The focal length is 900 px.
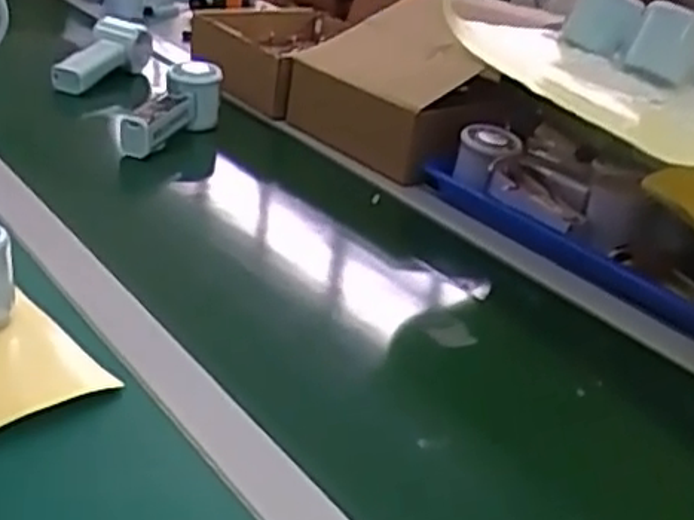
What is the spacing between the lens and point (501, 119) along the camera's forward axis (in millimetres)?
880

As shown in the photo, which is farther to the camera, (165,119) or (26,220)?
(165,119)

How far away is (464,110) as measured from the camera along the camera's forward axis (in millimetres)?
868

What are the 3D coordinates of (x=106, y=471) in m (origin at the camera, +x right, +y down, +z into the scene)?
(-0.129, 0.113, 0.477)

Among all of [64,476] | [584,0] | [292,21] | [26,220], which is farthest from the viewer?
[292,21]

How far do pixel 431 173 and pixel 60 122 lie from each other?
59.6 cm

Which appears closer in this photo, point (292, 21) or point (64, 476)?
point (64, 476)

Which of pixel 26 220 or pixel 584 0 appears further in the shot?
pixel 584 0

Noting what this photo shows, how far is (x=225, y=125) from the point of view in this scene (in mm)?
980

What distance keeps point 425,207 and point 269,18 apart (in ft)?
1.412

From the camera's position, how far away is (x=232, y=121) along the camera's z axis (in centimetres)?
99.3

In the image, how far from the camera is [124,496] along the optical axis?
468 mm

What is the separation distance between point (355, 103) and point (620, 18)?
269 mm

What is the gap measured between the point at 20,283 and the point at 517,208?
0.415 meters

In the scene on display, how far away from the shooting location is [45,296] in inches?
24.04

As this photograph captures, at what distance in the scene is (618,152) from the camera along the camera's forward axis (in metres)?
0.843

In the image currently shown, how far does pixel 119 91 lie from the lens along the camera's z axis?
106.7cm

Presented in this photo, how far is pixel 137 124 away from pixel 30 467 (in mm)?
425

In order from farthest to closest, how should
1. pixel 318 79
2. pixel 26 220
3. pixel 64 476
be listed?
pixel 318 79
pixel 26 220
pixel 64 476

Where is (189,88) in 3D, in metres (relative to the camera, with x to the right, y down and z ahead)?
(-0.159, -0.174, 0.908)

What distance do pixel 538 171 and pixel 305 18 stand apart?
44.5cm

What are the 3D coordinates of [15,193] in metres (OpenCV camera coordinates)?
(-0.288, -0.058, 0.773)

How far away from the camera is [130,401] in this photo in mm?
519
